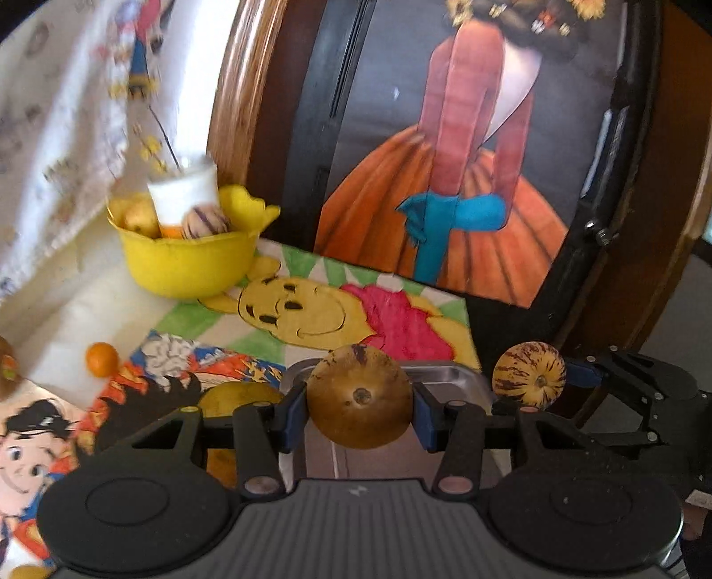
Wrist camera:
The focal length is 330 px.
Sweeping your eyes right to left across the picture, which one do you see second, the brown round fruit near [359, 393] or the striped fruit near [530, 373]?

the brown round fruit

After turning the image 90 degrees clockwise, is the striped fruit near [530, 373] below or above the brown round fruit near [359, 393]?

below

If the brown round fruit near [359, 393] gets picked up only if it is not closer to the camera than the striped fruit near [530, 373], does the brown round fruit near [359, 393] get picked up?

no

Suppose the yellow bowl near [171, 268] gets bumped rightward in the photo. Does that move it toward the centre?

yes

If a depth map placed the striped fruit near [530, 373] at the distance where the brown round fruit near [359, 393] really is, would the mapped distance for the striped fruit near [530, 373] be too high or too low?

too low

